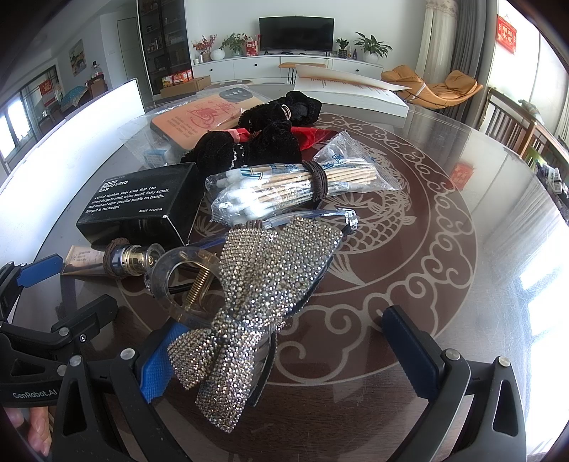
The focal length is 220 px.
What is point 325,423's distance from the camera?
80 millimetres

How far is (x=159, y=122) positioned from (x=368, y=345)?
26.9cm

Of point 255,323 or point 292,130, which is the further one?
point 292,130

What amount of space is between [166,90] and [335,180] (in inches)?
126.15

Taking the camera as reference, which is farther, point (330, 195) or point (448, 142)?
point (448, 142)

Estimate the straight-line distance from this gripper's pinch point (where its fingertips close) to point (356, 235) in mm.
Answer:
65

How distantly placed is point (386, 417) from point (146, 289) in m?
0.162

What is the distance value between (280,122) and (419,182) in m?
0.146

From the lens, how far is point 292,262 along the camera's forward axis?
77 millimetres

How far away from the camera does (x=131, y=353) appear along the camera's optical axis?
0.062 metres

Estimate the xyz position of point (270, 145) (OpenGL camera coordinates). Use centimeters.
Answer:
(-1.4, 7.5, -15.5)

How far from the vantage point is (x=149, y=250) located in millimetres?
115

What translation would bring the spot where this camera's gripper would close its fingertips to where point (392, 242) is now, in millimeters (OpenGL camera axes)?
(73, 38, -14)

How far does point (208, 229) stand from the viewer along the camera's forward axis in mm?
151

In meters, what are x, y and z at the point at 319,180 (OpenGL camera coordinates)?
(0.021, 0.043, -0.144)

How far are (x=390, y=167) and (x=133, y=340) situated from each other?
0.863 feet

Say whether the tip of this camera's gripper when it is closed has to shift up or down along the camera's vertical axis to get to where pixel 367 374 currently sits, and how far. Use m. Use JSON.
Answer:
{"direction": "down", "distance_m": 0.031}

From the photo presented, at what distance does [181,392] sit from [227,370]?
0.059m

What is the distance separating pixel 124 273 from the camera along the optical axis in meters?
0.113

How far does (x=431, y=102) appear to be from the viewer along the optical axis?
50.93 inches

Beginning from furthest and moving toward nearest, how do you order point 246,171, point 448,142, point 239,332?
point 448,142 → point 246,171 → point 239,332

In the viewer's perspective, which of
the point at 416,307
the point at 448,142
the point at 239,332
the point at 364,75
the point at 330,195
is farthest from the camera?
the point at 364,75

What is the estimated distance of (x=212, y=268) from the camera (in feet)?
0.304

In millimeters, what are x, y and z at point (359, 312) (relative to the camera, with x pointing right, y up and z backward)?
(40, -39, -115)

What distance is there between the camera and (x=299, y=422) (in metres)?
0.081

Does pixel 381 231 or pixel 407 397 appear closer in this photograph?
pixel 407 397

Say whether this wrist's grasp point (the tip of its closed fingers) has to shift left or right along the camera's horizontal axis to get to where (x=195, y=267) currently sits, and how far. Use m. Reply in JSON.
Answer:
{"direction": "left", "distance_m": 0.061}
